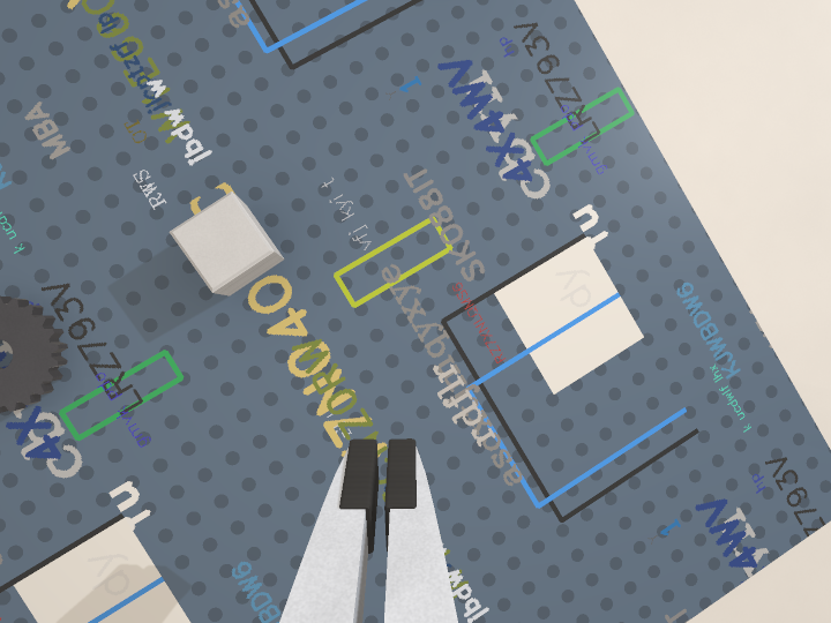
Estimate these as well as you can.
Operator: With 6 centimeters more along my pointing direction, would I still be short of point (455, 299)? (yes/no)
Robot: Yes.
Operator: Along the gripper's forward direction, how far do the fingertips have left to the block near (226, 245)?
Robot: Measured along the approach axis, the fingertips are short of the block near (226, 245) by 71 millimeters.
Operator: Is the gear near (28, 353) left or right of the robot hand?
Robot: With the gripper as reference, the gear near (28, 353) sits to the left.
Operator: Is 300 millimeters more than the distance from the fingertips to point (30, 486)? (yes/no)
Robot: Yes.
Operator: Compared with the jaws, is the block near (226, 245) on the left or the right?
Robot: Measured against the claw, the block near (226, 245) lies left.
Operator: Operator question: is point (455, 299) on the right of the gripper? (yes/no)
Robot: Yes.
